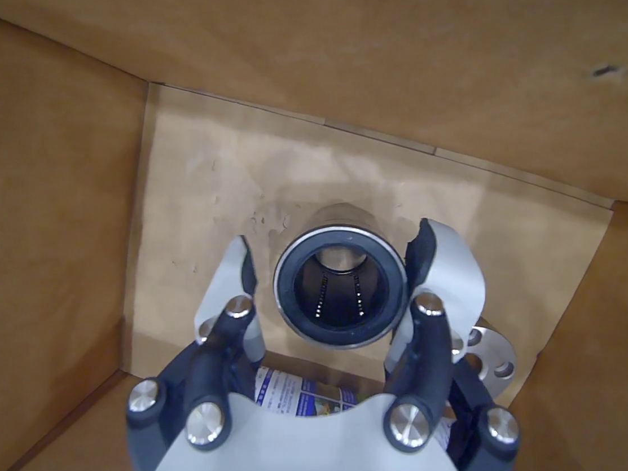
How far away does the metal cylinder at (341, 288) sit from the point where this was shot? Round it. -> 13 cm
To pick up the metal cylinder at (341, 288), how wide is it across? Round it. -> 5 cm
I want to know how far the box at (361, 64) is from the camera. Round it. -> 7 cm
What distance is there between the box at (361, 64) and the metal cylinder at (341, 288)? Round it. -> 9 cm
